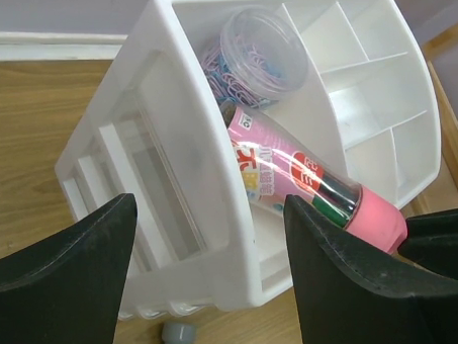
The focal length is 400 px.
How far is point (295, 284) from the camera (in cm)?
12.7
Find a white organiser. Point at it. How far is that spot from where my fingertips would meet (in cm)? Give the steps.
Where the fingertips would meet: pixel (209, 203), depth ≈ 14.9 cm
White organiser: pixel (150, 139), depth ≈ 24.5 cm
Forward = object depth − fingertip depth = 24.5 − 14.9 = 9.6 cm
Right of the fingertips ≈ -4.1 cm
Down from the fingertips ≈ -2.8 cm
Straight-line distance = √(forward² + right² + down²) = √(9.6² + (-4.1)² + (-2.8)²) = 10.8 cm
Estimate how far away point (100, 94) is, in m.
0.267
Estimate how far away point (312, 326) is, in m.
0.103
